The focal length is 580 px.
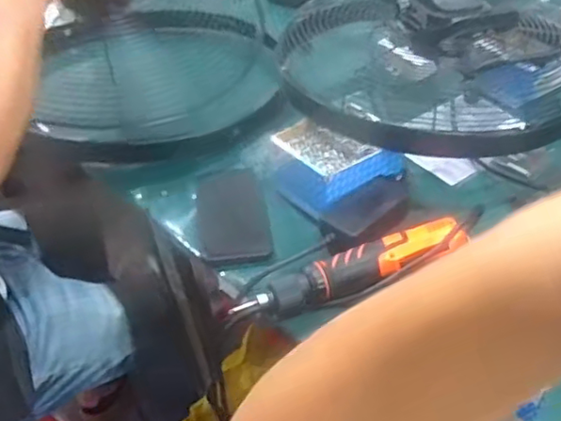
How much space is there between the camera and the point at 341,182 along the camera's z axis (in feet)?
2.253

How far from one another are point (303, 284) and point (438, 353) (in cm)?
41.8

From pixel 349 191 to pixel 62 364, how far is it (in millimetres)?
464

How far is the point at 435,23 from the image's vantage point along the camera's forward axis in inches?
29.62

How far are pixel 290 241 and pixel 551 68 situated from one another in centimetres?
50.7

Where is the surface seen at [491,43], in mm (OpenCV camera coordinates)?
(334, -259, 899)

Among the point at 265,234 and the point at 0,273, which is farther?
the point at 0,273

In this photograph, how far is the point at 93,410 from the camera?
1.424 m

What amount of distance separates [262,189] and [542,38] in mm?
528

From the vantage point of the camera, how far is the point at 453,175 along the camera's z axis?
0.789 metres

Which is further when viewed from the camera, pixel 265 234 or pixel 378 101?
pixel 378 101

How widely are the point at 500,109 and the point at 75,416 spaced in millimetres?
1152

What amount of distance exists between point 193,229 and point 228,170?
0.374 feet

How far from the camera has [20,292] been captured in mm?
886

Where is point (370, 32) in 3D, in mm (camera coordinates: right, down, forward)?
(156, -289, 985)

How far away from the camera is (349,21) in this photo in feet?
3.321

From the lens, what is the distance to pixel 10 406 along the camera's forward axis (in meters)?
0.770

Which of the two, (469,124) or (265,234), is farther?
(469,124)

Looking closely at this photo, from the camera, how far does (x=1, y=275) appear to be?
2.972ft

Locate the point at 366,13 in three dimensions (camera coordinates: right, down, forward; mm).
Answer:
(152, -324, 1005)

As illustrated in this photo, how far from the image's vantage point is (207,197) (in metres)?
0.749
